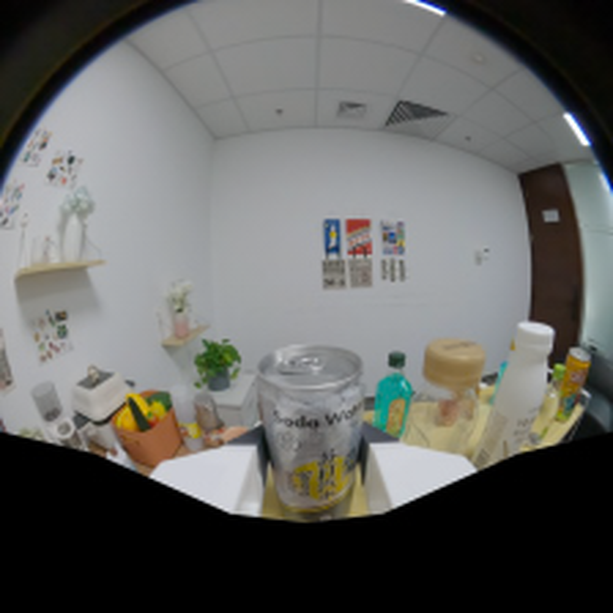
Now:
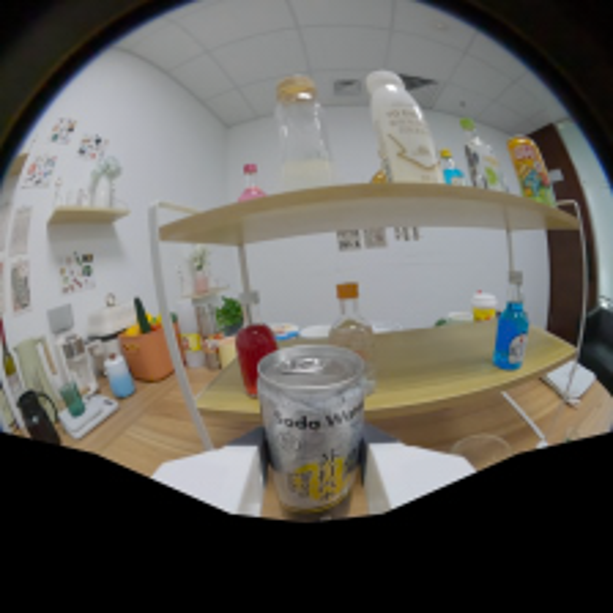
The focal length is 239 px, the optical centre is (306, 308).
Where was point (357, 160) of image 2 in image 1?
[350, 192]
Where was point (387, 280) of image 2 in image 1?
[369, 320]
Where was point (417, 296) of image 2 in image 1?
[398, 337]
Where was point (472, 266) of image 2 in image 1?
[454, 307]
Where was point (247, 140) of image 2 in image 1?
[236, 158]
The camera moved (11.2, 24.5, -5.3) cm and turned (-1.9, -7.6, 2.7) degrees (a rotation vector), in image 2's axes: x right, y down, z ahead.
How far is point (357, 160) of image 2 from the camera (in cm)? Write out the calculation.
In image 1: (350, 192)
Lens distortion: too large to triangulate
Depth by eye: about 174.5 cm
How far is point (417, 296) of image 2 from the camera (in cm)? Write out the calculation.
In image 1: (398, 337)
Lens distortion: too large to triangulate
Depth by eye: about 192.1 cm
